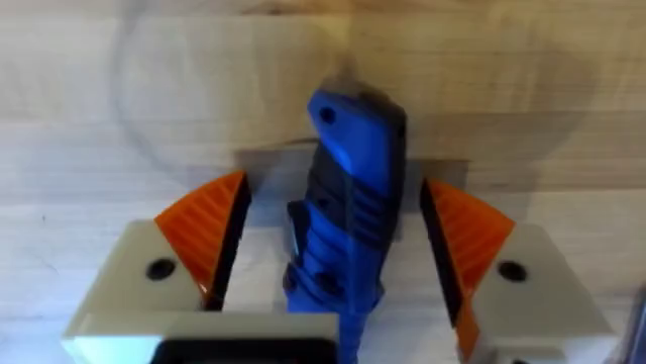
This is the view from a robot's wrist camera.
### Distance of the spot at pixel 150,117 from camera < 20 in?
yes

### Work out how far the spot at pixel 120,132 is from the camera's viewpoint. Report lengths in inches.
roughly 7.4 in

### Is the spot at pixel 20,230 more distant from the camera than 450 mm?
no

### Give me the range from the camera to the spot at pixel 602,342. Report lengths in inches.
roughly 3.8 in

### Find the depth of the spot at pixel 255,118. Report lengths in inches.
roughly 7.3 in

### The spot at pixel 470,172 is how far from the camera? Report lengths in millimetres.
roughly 203 mm

